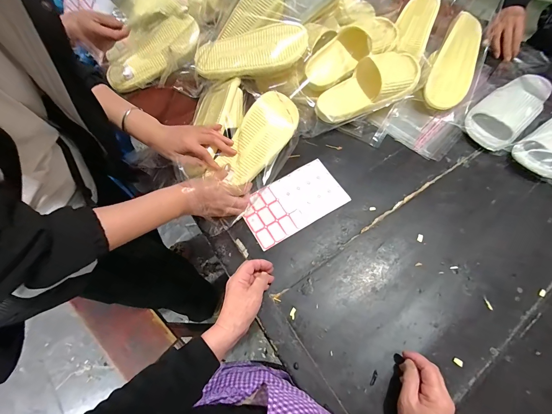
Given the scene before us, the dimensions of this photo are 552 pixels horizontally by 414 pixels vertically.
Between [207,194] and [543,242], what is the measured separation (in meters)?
0.63

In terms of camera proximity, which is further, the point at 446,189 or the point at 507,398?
the point at 446,189

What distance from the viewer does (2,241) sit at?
11.77 inches

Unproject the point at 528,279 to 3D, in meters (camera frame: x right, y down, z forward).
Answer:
(0.441, 0.128, 0.491)

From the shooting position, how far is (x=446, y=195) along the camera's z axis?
570 millimetres

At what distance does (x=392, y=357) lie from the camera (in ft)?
1.46

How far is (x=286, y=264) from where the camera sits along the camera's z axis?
1.698 ft

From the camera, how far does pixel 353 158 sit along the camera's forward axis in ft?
2.04

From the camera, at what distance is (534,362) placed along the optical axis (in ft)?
1.41

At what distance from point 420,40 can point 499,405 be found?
74.5cm

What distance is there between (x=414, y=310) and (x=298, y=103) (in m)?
0.50

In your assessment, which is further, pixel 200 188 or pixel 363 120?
pixel 363 120

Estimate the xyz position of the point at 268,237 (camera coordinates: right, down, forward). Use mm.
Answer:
(-14, 58, 540)

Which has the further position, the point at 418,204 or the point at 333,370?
the point at 418,204

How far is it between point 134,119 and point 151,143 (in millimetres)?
64

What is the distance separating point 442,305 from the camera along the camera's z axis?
0.47 m

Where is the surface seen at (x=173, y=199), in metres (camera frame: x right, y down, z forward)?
(-0.180, -0.013, 0.495)

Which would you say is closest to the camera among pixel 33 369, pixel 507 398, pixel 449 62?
pixel 507 398

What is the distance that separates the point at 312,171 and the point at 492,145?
0.39m

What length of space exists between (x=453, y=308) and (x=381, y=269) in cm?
12.8

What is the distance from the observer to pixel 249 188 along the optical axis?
1.870 ft

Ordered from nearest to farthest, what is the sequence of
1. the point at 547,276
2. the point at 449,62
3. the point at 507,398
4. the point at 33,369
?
the point at 507,398, the point at 547,276, the point at 449,62, the point at 33,369

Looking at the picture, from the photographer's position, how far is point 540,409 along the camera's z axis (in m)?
0.41
